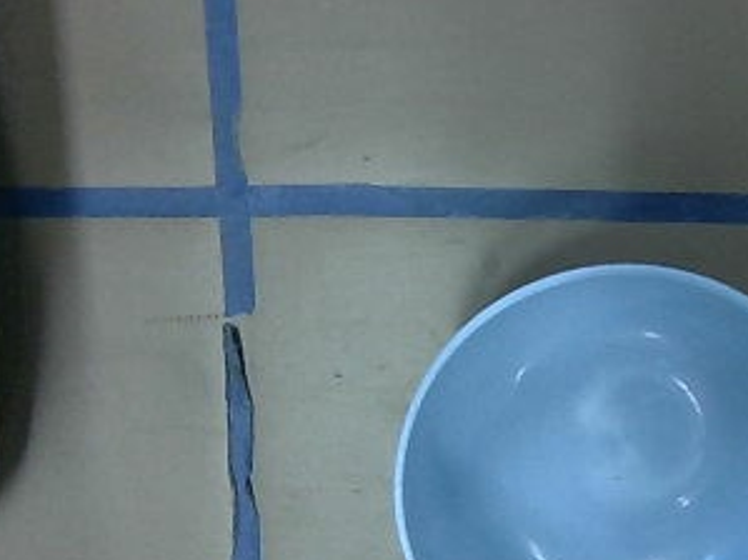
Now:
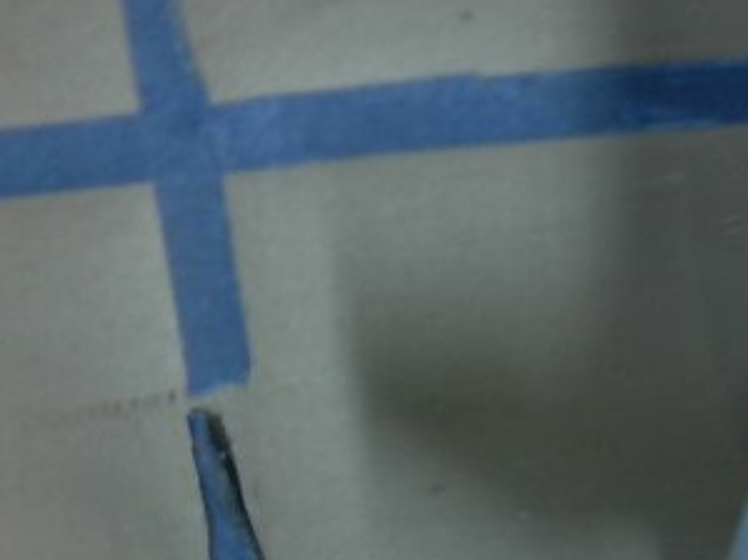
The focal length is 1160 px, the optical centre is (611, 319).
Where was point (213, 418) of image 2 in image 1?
[234, 329]
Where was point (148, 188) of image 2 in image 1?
[216, 220]
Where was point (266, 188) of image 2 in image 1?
[270, 226]
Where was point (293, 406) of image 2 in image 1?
[272, 328]
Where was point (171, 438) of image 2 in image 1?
[214, 335]
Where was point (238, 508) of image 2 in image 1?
[242, 375]
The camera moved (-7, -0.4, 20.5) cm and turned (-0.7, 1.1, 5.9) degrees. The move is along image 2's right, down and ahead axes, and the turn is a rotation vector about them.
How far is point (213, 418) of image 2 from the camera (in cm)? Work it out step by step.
Same point in image 1: (234, 329)
Lens distortion: small
With the camera's turn undone = (234, 329) rotated by (0.7, -1.1, -5.9) degrees = (212, 355)
Shift in y = 355 - 418 = -63 px
Pixels from centre = 355 - 319 = 36 px
Depth = (focal length * move down - pixels from centre * move ahead) / shift = (1160 * (-0.4) - 36 * 20.5) / (-63) = (-464 - 738) / (-63) = -1202 / (-63) = 19.1 cm
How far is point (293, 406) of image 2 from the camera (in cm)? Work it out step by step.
Same point in image 1: (272, 328)
Lens distortion: small
With the camera's turn undone = (272, 328) rotated by (0.7, -1.1, -5.9) degrees = (250, 350)
Shift in y = 350 - 406 = -56 px
Pixels from centre = 350 - 319 = 31 px
Depth = (focal length * move down - pixels from centre * move ahead) / shift = (1160 * (-0.4) - 31 * 20.5) / (-56) = (-464 - 635.5) / (-56) = -1099.5 / (-56) = 19.6 cm
